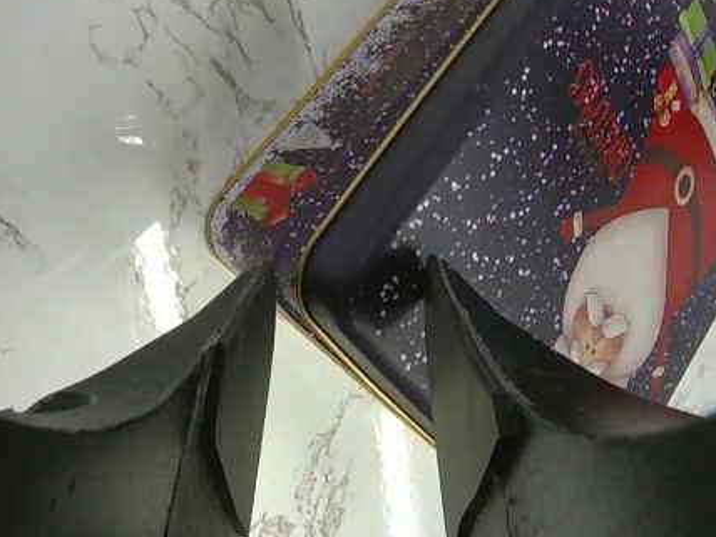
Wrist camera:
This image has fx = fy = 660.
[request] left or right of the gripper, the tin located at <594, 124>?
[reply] Hmm, right.
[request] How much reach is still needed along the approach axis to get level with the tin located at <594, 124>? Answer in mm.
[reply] Estimated 49 millimetres.
